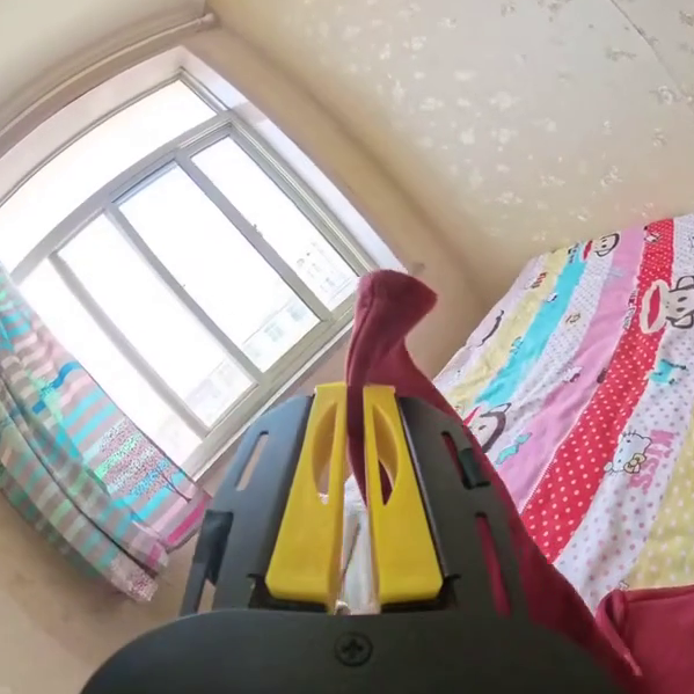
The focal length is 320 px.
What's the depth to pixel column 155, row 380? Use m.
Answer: about 1.338 meters
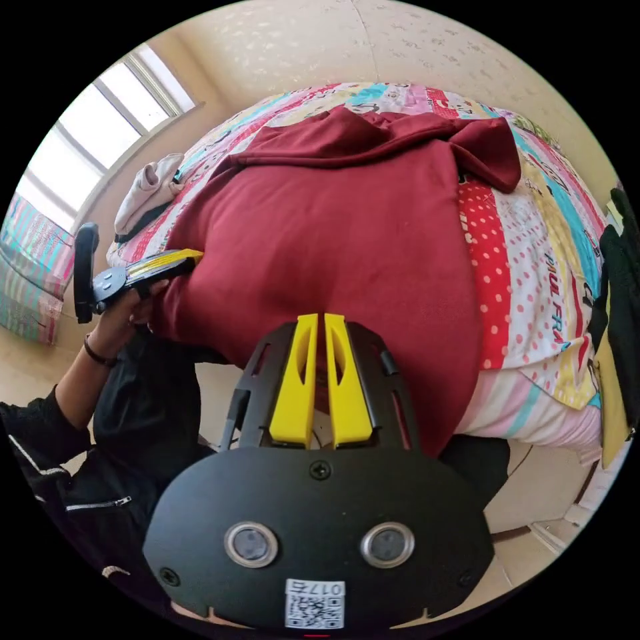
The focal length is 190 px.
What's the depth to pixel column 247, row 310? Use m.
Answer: about 0.175 meters
